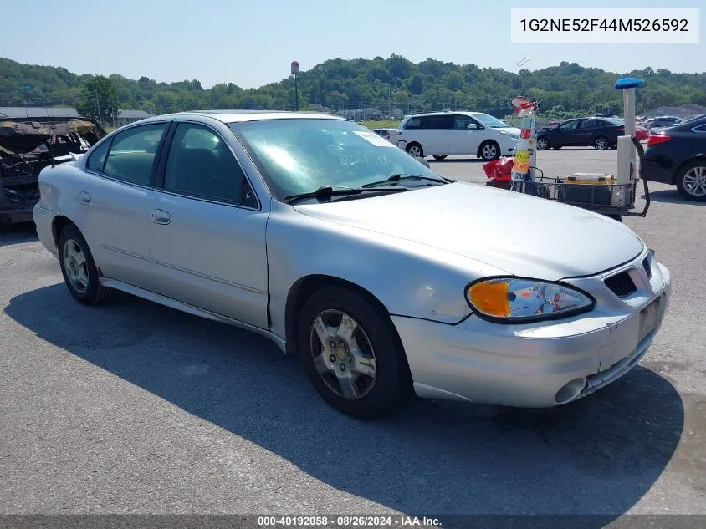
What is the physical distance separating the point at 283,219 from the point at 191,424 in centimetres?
122

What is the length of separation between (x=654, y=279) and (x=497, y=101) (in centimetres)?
3901

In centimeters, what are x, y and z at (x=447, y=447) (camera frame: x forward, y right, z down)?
(318, 46, 90)

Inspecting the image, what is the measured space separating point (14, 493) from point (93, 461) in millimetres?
352

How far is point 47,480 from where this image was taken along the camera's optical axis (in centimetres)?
298

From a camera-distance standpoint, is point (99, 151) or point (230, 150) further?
point (99, 151)

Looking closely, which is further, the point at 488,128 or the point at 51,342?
the point at 488,128

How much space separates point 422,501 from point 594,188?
604 cm

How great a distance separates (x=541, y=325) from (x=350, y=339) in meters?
0.98

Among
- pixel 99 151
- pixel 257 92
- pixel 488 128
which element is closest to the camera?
pixel 99 151

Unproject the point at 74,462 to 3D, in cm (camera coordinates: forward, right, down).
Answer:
(312, -134, 95)

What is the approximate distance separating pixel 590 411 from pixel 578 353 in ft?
2.60

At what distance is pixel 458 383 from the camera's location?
297 cm

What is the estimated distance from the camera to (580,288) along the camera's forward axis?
2.99 metres

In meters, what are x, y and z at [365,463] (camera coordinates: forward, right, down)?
(3.05, 0.06, 0.94)

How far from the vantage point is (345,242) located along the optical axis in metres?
3.32

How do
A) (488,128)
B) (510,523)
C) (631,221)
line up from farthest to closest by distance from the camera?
1. (488,128)
2. (631,221)
3. (510,523)

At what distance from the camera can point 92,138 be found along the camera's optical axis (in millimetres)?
10198

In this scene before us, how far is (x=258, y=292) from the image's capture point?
3.77m

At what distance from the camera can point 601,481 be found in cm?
284

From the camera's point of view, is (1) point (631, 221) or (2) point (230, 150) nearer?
(2) point (230, 150)

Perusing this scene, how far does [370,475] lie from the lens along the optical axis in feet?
9.68

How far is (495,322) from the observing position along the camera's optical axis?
2.87 metres
